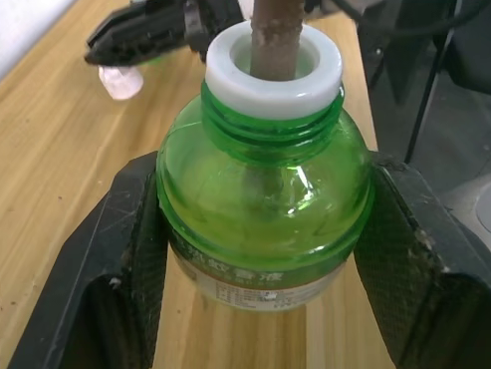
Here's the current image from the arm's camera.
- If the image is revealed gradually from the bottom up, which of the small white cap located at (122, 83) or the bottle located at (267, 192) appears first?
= the bottle
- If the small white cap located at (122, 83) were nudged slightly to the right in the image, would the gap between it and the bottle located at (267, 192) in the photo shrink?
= yes
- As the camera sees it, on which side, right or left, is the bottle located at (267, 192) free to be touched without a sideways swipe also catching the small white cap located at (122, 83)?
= right
